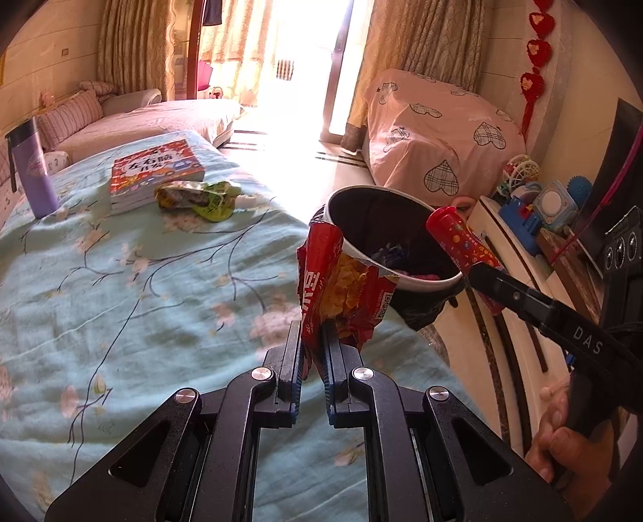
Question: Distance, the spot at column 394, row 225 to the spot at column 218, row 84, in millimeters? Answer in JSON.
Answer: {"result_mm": 3737}

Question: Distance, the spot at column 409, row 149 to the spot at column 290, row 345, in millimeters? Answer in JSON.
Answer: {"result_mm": 1203}

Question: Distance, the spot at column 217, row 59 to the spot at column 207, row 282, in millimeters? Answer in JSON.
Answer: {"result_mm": 3862}

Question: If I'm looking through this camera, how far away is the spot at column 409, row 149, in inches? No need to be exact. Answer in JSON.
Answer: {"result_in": 41}

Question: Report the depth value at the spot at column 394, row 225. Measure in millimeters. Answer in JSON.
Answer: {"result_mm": 401}

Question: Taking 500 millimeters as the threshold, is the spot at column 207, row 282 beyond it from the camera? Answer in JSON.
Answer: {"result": false}

